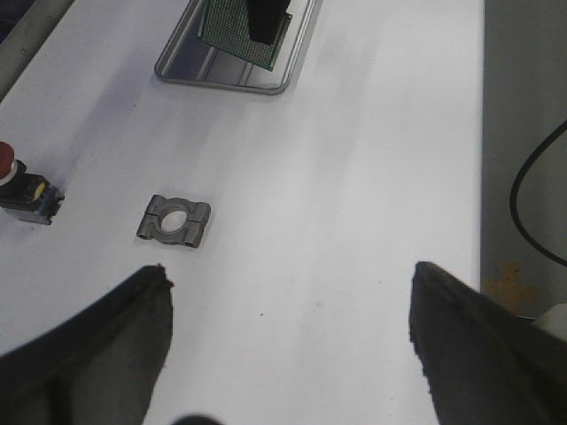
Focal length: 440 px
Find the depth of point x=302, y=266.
13.4 inches
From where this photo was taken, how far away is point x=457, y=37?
17.8 inches
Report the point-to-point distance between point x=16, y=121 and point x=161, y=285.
16.5 inches
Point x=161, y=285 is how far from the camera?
4.3 inches
